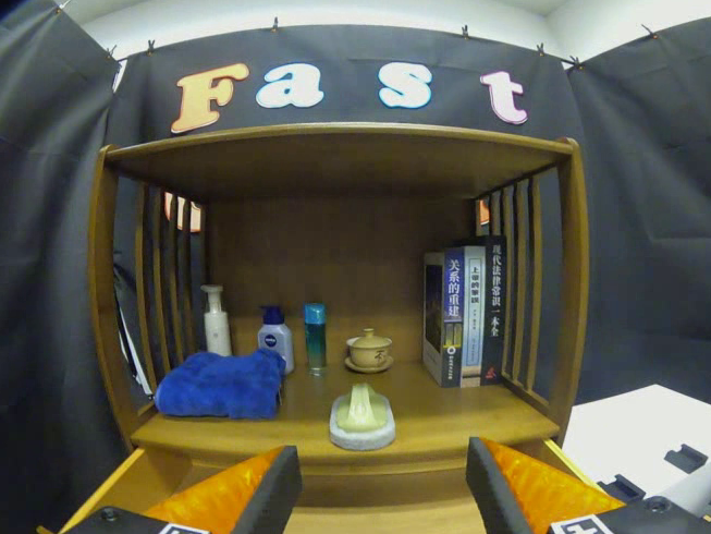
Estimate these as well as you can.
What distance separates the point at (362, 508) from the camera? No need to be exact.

36 cm

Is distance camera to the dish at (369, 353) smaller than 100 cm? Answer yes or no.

Yes

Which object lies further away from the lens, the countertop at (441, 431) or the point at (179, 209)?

The point at (179, 209)

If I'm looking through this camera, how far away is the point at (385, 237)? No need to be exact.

71 cm

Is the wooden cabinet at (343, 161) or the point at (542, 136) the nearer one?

The wooden cabinet at (343, 161)

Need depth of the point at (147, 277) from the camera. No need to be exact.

45 cm

